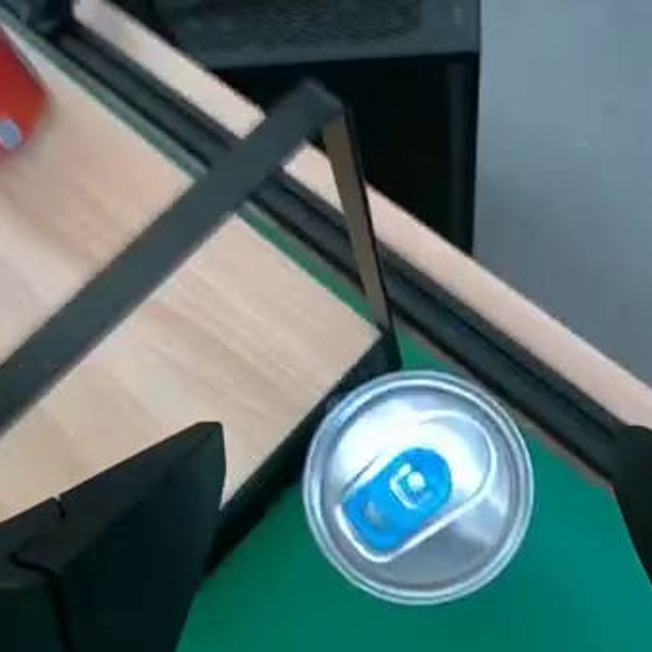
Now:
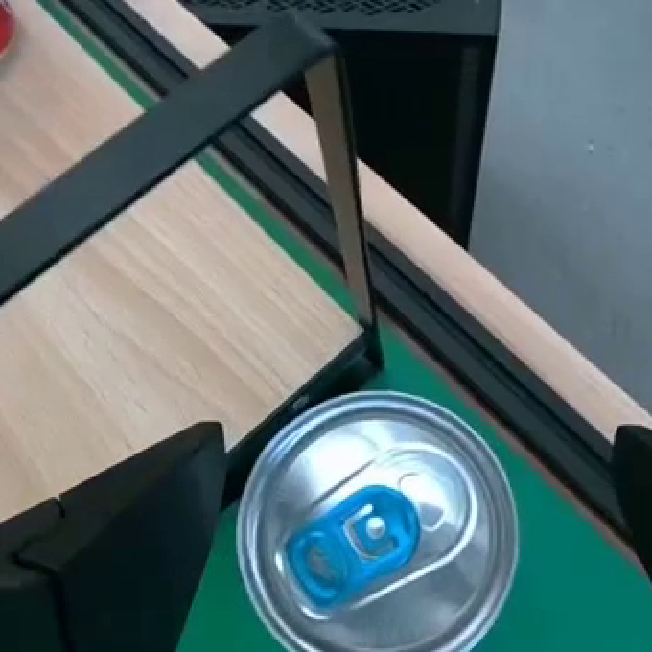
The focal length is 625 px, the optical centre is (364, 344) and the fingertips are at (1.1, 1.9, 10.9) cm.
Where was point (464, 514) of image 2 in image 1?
[486, 464]
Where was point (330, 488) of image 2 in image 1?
[377, 452]
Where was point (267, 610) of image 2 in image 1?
[335, 555]
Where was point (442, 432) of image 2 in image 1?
[464, 401]
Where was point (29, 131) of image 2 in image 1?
[70, 187]
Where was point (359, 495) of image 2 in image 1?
[401, 457]
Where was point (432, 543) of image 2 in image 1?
[462, 490]
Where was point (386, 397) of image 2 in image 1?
[416, 377]
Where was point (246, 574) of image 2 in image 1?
[315, 528]
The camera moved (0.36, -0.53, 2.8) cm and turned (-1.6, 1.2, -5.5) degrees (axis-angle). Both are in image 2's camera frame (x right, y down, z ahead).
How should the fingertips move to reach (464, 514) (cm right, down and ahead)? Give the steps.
Match in image 1: (486, 464)
Lens distortion: small
Without the rotation = (486, 464) rotated by (1.6, -1.2, 5.5) degrees = (461, 456)
Disparity in y = 456 - 514 = -58 px
Pixels from centre = 456 - 344 = 112 px
Depth = (focal length × move down - pixels from centre × move ahead) / disparity = (625 × (-0.53) - 112 × 2.8) / (-58) = (-331.25 - 313.6) / (-58) = -644.85 / (-58) = 11.1 cm
Right of the camera = (x - centre x) × depth / focal length = (464 - 364) × 11.1 / 625 = 1.8 cm
Down from the camera = (y - centre y) × depth / focal length = (514 - 344) × 11.1 / 625 = 3.0 cm
From the fingertips = (right, down, depth) - fingertips = (1.8, 3.0, 11.1) - (1.1, 1.9, 10.9) = (0.7, 1.1, 0.2) cm
Between the fingers? maybe
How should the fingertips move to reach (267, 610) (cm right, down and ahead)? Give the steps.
Match in image 1: (335, 555)
Lens distortion: small
Without the rotation = (335, 555) rotated by (1.6, -1.2, 5.5) degrees = (303, 532)
Disparity in y = 532 - 610 = -78 px
Pixels from centre = 532 - 344 = 188 px
Depth = (focal length × move down - pixels from centre × move ahead) / disparity = (625 × (-0.53) - 188 × 2.8) / (-78) = (-331.25 - 526.4) / (-78) = -857.65 / (-78) = 11.0 cm
Right of the camera = (x - centre x) × depth / focal length = (267 - 364) × 11.0 / 625 = -1.7 cm
Down from the camera = (y - centre y) × depth / focal length = (610 - 344) × 11.0 / 625 = 4.7 cm
From the fingertips = (right, down, depth) - fingertips = (-1.7, 4.7, 11.0) - (1.1, 1.9, 10.9) = (-2.8, 2.8, 0.1) cm
Between the fingers? no
